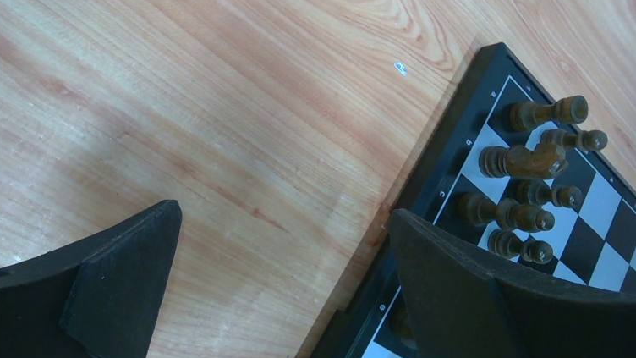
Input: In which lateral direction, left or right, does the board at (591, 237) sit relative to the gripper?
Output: Right
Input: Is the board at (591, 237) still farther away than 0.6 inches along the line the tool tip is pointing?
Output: Yes
